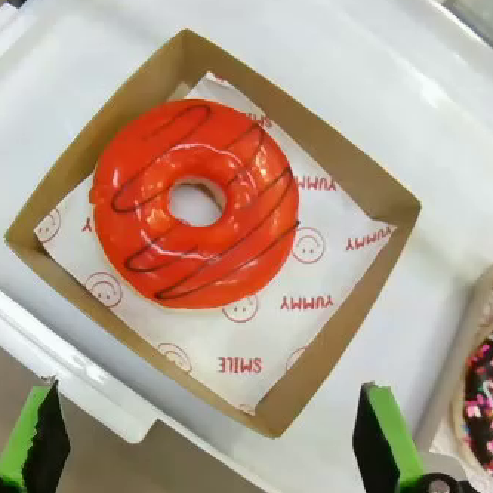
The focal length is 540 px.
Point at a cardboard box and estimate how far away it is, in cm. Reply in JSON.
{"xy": [170, 74], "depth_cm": 24.4}
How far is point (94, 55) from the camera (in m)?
0.25
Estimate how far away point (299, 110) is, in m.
0.24
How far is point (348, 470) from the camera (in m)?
0.24
